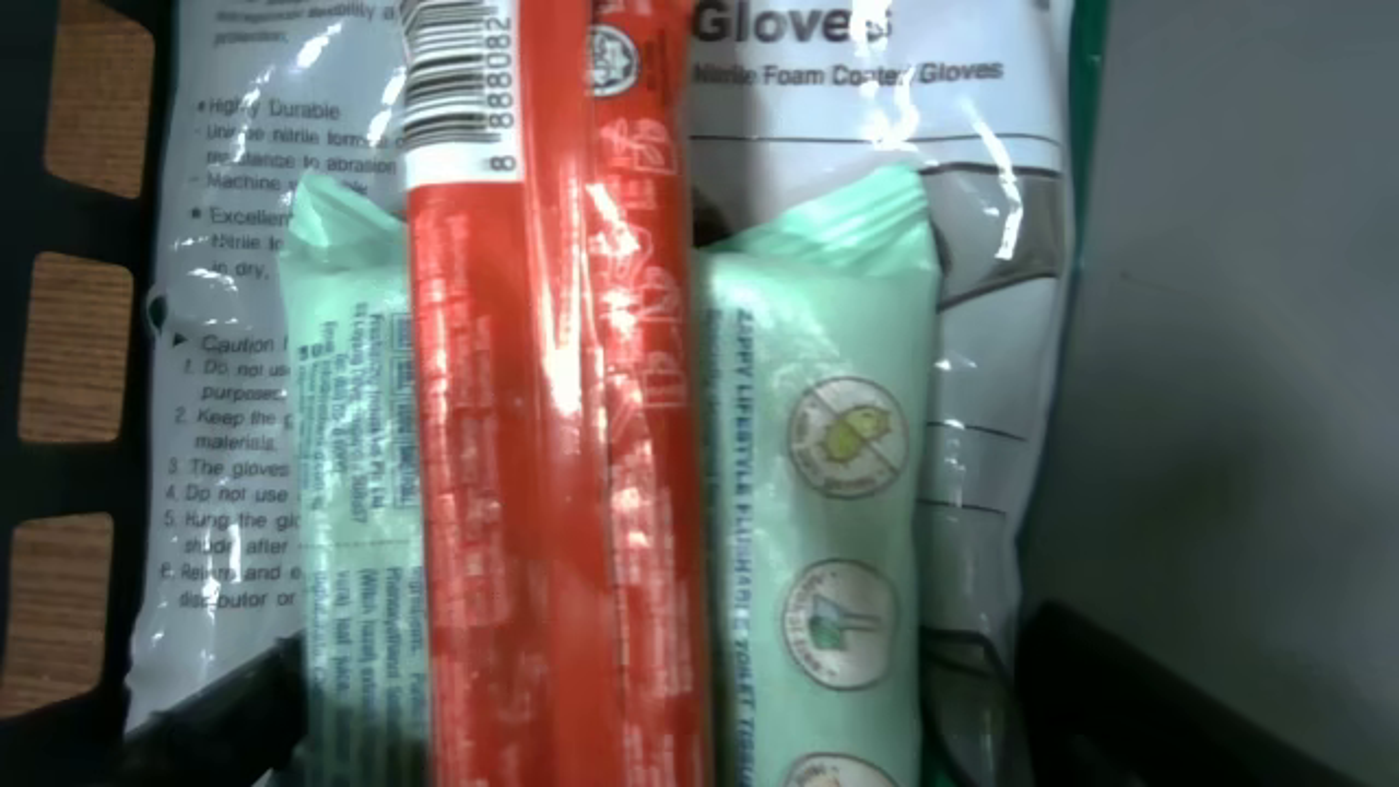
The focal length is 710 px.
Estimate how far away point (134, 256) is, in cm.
10.3
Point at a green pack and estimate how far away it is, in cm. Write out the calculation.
Pixel: (823, 280)
Opposite edges: (711, 484), (917, 475)
Size in pixels = √((917 − 711)² + (484 − 475)²) = 206 px
Physical size ≈ 2.2 cm
Depth = focal length × physical size ÷ size in pixels = 710 × 2.2 ÷ 206 = 7.6 cm
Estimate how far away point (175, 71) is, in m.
0.10
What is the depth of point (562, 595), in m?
0.07
